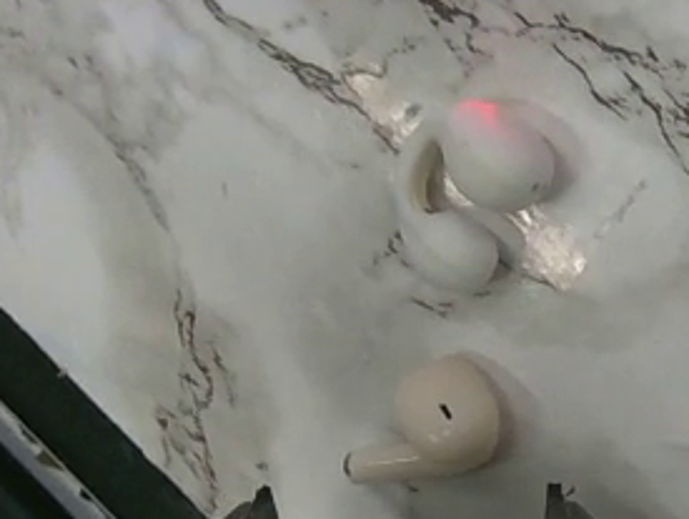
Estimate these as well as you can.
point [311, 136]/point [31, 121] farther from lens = Point [31, 121]
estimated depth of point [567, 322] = 15.0cm
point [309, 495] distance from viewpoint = 17.6cm
